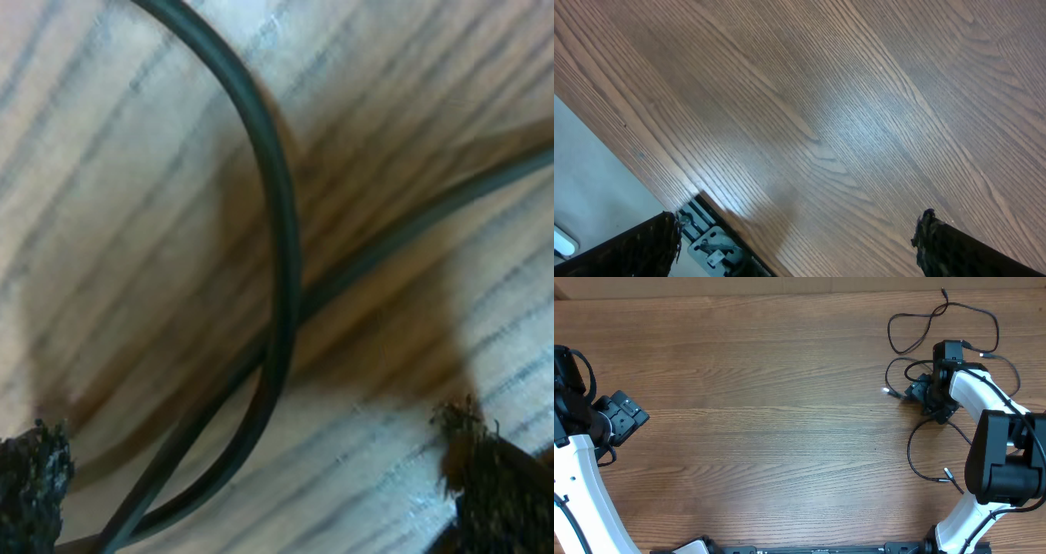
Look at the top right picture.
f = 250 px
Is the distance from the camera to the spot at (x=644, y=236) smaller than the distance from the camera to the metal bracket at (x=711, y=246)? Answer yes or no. yes
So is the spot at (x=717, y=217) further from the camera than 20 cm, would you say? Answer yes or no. yes
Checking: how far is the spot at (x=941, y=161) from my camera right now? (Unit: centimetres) 38.9 cm
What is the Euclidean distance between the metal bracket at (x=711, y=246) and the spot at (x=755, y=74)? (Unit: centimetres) 27.4 cm
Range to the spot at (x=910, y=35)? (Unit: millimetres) 362 mm
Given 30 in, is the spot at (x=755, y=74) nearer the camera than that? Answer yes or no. yes
